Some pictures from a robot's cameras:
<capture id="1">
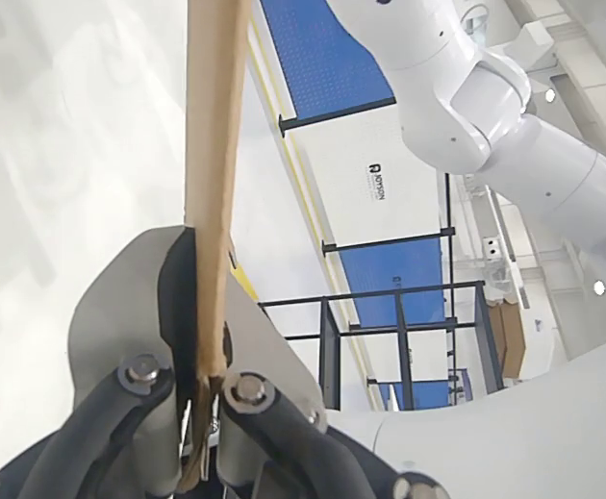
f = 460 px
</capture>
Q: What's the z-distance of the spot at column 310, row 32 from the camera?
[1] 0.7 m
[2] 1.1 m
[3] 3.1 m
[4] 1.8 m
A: 3
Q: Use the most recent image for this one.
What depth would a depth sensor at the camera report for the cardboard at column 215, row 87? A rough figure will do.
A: 0.1 m
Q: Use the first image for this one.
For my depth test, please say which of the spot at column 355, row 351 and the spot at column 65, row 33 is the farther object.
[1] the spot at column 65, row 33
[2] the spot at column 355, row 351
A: 2
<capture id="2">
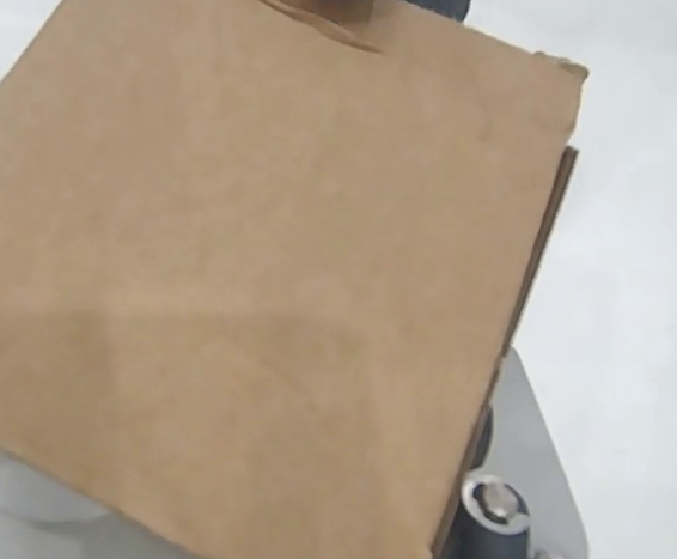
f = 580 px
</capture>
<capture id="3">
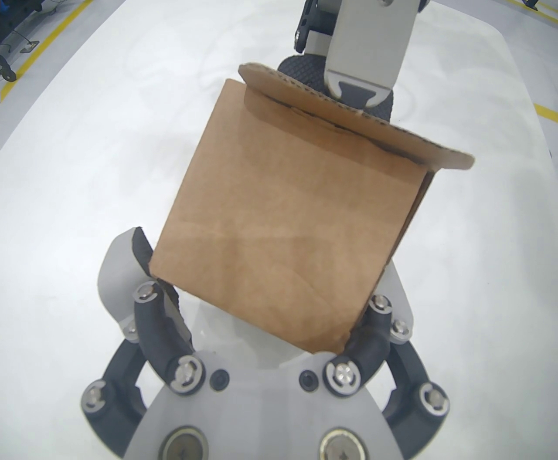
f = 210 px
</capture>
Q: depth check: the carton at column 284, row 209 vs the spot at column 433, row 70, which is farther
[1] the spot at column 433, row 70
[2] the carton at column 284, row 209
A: 1
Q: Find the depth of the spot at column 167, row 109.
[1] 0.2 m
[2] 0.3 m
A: 1
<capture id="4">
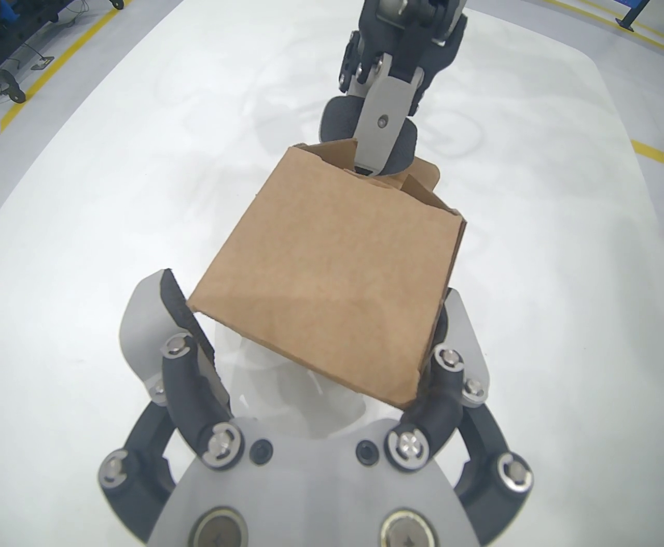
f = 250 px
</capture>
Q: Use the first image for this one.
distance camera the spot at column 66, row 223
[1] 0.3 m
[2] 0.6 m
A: 1
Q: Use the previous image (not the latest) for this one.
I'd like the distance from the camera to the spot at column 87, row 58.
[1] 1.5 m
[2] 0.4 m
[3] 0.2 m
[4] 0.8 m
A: 3
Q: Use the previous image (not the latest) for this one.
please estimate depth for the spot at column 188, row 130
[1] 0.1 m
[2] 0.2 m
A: 2
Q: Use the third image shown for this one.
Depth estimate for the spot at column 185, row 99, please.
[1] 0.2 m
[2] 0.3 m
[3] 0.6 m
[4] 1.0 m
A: 1
